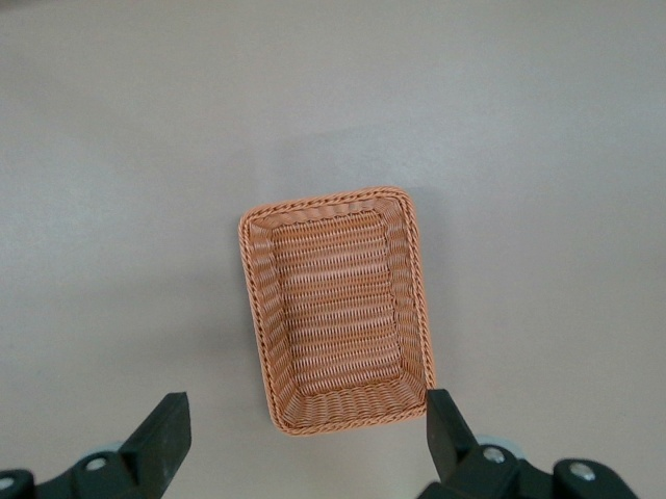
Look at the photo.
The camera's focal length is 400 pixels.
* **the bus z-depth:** No bus in this image
* **the basket distance from viewpoint:** 62.7 centimeters
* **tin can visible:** No
* **the tape z distance from camera:** Not in frame
